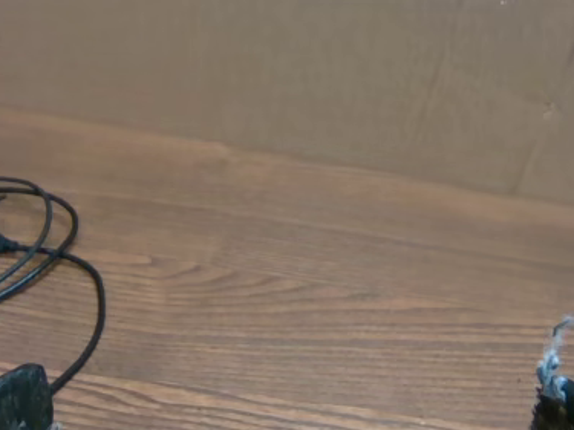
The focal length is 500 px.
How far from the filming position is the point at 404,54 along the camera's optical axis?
56.5 cm

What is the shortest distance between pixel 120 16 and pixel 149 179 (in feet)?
0.65

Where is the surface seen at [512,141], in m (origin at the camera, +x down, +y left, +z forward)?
(-0.091, -0.278, 0.606)

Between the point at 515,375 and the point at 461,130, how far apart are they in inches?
13.27

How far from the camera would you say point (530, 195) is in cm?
63.7

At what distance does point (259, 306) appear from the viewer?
1.215 feet

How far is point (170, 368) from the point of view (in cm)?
30.7

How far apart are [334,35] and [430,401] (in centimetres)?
40.5

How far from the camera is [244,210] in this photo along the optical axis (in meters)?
0.49

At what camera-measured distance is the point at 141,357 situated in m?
0.31

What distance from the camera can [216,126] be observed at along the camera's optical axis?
61.3cm

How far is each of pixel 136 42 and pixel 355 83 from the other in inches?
10.07

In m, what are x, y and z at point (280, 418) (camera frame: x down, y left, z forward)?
(0.119, 0.003, 0.289)

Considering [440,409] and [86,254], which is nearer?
[440,409]

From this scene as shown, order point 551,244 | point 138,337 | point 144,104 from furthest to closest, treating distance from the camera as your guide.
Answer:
point 144,104, point 551,244, point 138,337

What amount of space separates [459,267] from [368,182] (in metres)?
0.17

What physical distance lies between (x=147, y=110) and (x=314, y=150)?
20.9 centimetres

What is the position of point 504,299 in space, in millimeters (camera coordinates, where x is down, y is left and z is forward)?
(74, -191, 431)

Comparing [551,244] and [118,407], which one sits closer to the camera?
[118,407]

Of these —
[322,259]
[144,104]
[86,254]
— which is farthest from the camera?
[144,104]

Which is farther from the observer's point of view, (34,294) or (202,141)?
(202,141)

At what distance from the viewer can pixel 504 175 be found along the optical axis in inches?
24.65

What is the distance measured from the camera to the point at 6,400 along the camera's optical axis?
8.1 centimetres
